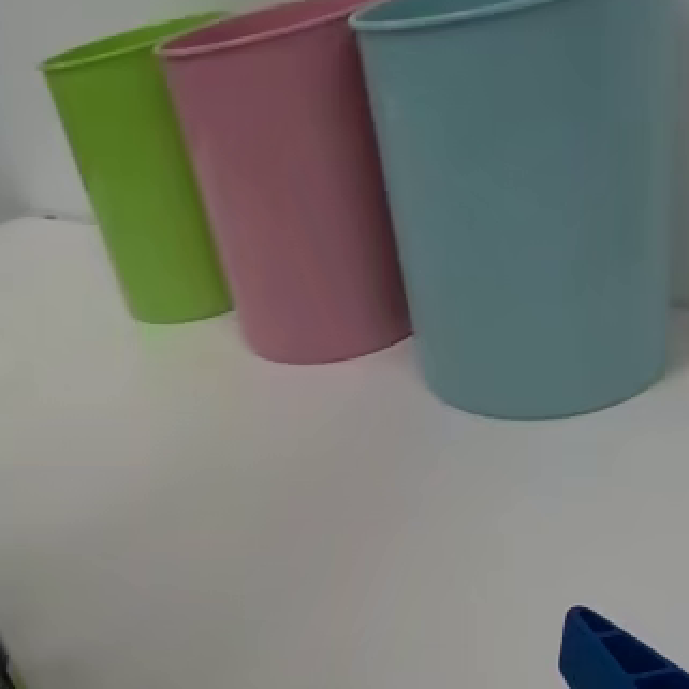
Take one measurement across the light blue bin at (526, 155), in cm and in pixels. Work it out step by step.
Real span: about 14.2 cm
Opposite edges: (394, 220), (669, 163)
Apparent span = sqrt((669 - 394)^2 + (220 - 163)^2) = 281 px
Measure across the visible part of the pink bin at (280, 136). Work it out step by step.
Real span: about 26.7 cm
Opposite edges: (269, 7), (356, 355)
Apparent span = sqrt((356 - 269)^2 + (355 - 7)^2) = 359 px
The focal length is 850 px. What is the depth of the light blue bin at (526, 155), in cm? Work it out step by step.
Depth = focal length * real span / apparent span = 850 * 14.2 / 281 = 43.0 cm
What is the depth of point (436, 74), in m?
0.40
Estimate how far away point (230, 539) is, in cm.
44.9
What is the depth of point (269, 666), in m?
0.37
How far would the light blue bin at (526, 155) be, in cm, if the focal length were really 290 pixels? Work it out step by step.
Depth = focal length * real span / apparent span = 290 * 14.2 / 281 = 14.7 cm
